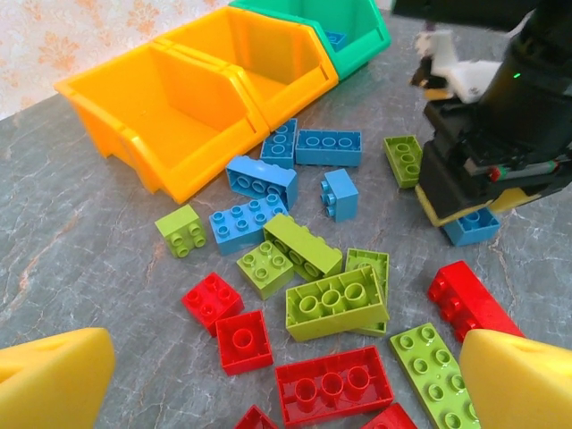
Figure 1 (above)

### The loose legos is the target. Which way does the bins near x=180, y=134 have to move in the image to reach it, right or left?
right

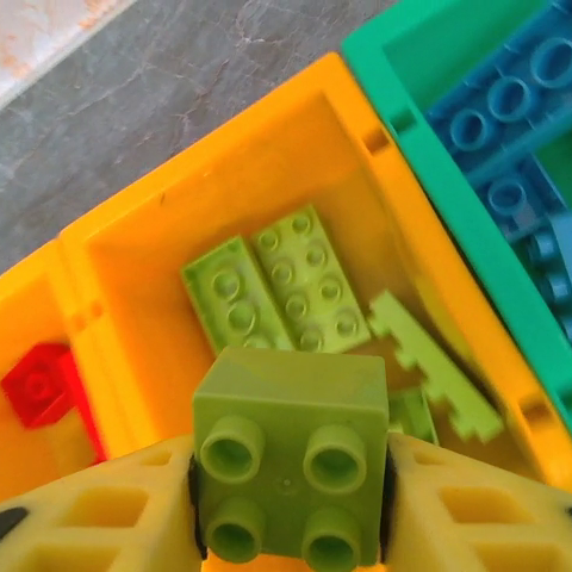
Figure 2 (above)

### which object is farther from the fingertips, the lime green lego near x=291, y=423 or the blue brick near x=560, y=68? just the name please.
the blue brick

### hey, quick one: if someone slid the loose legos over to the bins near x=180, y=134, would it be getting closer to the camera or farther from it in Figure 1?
farther

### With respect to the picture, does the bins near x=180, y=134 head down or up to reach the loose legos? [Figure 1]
down

